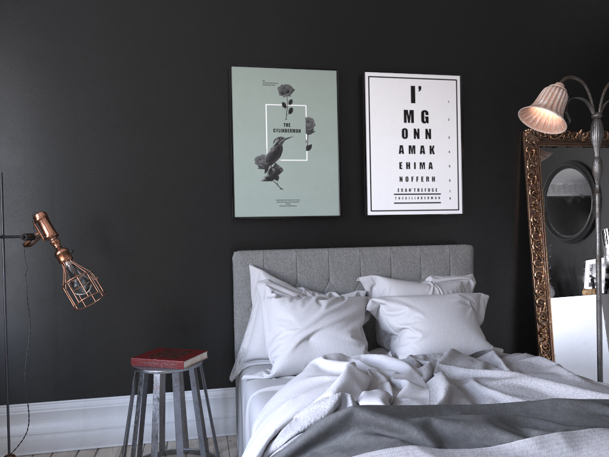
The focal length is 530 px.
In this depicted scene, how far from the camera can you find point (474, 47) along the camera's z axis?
4.09 meters

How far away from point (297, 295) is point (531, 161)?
2.18m

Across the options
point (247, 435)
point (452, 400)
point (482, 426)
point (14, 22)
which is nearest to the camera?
point (482, 426)

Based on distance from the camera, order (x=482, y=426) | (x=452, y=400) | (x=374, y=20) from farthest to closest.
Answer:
1. (x=374, y=20)
2. (x=452, y=400)
3. (x=482, y=426)

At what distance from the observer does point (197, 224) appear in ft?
12.1

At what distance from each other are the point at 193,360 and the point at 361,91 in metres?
2.26

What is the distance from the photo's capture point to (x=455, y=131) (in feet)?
13.2

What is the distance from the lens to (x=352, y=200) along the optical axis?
12.8ft

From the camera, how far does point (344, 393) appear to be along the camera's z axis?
6.86ft

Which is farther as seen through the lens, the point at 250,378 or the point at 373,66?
the point at 373,66

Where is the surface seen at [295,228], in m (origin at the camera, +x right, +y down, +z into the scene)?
(-0.06, -0.08, 3.82)

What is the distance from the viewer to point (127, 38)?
358 cm

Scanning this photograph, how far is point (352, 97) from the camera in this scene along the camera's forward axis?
12.8 ft

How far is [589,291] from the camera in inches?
164

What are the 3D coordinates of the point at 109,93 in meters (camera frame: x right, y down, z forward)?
(-1.32, -0.98, 3.56)

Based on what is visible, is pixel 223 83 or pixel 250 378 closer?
pixel 250 378

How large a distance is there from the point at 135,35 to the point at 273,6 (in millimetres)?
987

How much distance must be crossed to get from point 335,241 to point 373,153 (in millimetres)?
708

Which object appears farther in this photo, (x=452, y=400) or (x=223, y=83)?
(x=223, y=83)

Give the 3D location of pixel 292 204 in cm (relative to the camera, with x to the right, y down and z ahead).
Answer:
(-8, -24, 377)

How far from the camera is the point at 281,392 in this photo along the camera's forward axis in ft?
7.99

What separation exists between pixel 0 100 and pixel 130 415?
2185mm

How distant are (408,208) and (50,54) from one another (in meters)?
2.69
